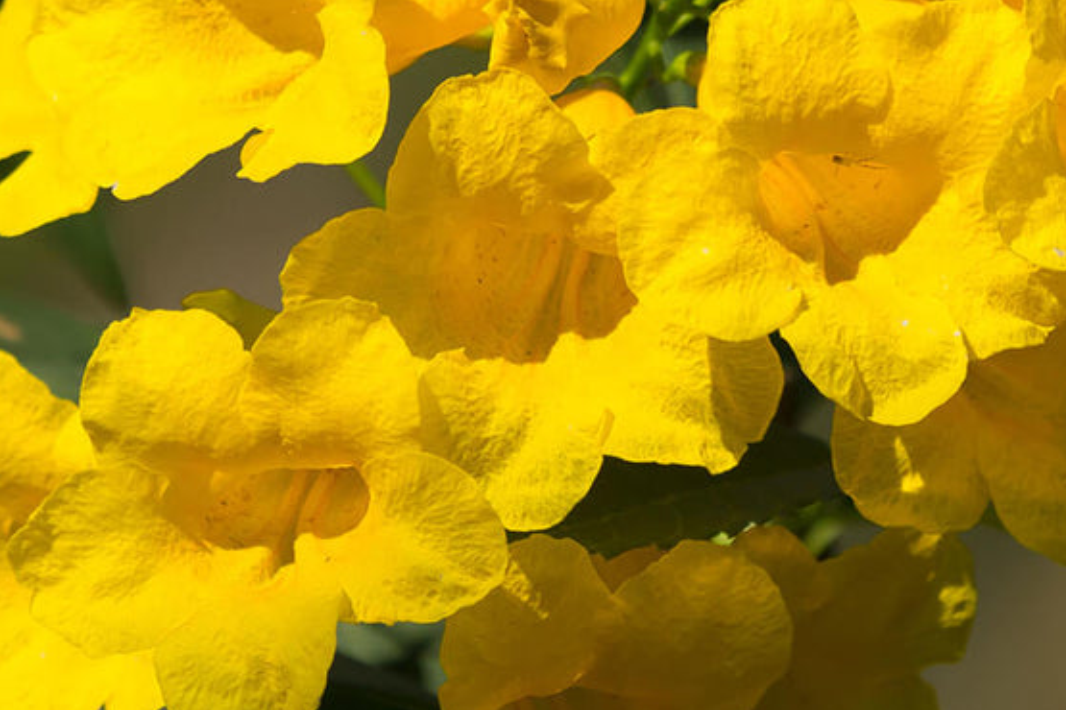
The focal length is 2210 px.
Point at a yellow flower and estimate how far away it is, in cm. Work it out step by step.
Location: (531, 306)
Endpoints: (398, 150), (703, 467)
Size in pixels = sqrt((703 - 398)^2 + (467 - 150)^2) = 440 px
Physical size: about 3.7 cm
Distance from the camera = focal length * physical size / size in pixels = 2210 * 3.7 / 440 = 18.6 cm
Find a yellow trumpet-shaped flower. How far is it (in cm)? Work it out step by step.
Location: (254, 511)
Endpoints: (31, 599), (421, 438)
Size in pixels = sqrt((421 - 31)^2 + (599 - 438)^2) = 422 px
Physical size: about 3.5 cm
Distance from the camera = focal length * physical size / size in pixels = 2210 * 3.5 / 422 = 18.3 cm
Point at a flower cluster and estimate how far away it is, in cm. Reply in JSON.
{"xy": [609, 323], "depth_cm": 20.4}
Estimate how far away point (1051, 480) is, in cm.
19.5
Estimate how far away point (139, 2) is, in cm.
20.5
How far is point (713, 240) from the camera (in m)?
0.183
